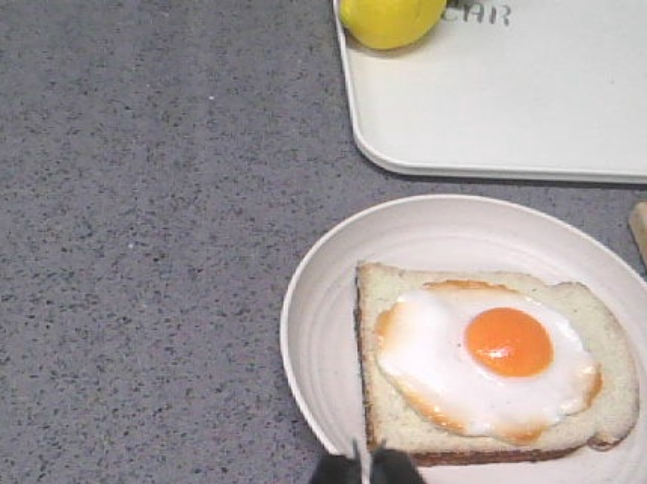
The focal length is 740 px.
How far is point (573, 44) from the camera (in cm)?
56.5
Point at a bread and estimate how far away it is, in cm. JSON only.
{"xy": [394, 425], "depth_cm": 31.9}
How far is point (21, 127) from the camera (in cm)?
41.9
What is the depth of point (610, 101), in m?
0.53
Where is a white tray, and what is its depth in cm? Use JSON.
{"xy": [614, 91], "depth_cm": 53.5}
